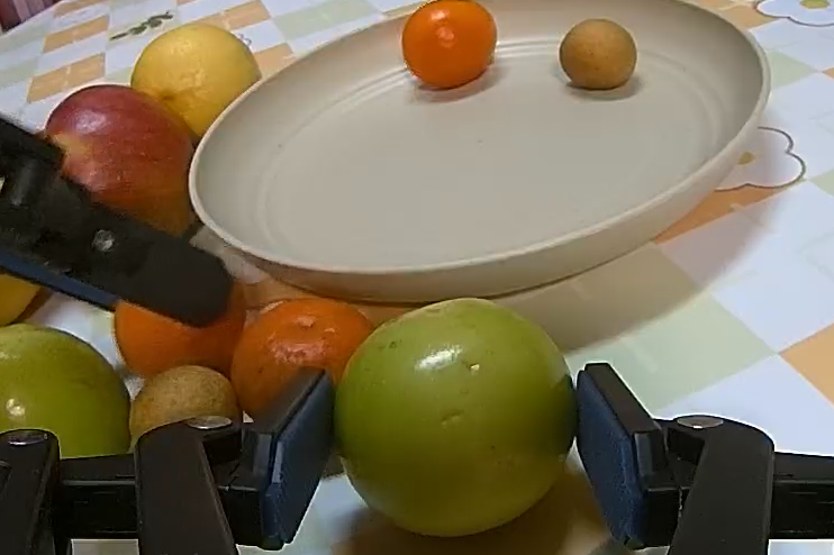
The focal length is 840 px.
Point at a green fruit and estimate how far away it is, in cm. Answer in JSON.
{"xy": [455, 437], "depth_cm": 12.5}
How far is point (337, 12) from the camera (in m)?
0.480
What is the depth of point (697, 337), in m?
0.198
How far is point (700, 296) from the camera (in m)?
0.210
